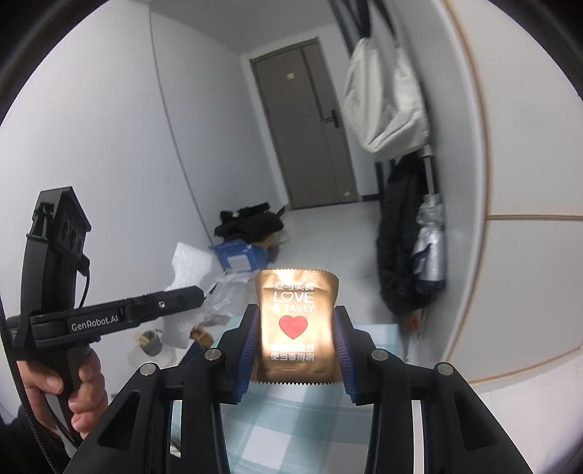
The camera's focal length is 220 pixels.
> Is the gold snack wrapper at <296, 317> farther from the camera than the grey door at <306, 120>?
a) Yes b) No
b) No
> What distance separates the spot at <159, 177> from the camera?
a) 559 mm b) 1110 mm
b) 1110 mm
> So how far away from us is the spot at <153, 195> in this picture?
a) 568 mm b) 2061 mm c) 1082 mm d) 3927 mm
c) 1082 mm
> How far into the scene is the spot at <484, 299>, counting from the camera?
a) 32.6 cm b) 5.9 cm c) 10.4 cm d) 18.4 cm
a) 32.6 cm
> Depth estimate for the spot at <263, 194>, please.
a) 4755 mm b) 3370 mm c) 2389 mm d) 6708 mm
c) 2389 mm
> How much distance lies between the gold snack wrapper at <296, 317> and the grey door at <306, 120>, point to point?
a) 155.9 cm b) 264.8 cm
b) 264.8 cm
